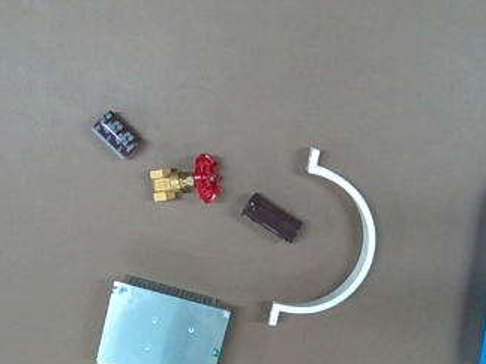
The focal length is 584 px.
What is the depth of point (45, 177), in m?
0.652
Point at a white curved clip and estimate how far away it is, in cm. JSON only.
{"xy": [371, 235], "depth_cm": 61.8}
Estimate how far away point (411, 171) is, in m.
0.628
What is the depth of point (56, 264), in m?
0.667
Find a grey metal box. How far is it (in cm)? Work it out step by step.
Location: (162, 337)
Opposite edges: (106, 318), (223, 348)
Size in pixels = √((223 − 106)² + (348 − 318)²) = 121 px
Real size ≈ 13.2 cm
Distance from the camera = focal length × real size ÷ size in pixels = 584 × 13.2 ÷ 121 = 63.7 cm
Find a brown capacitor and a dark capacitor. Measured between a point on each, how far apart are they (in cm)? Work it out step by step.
Brown capacitor: pixel (272, 216), depth ≈ 62.0 cm
Dark capacitor: pixel (114, 135), depth ≈ 61.4 cm
Gap across the image ≈ 18.7 cm
Depth gap = 62.0 − 61.4 = 0.6 cm
Straight-line distance = √(gap across the image² + depth gap²) = √(18.7² + 0.6²) = 18.7 cm
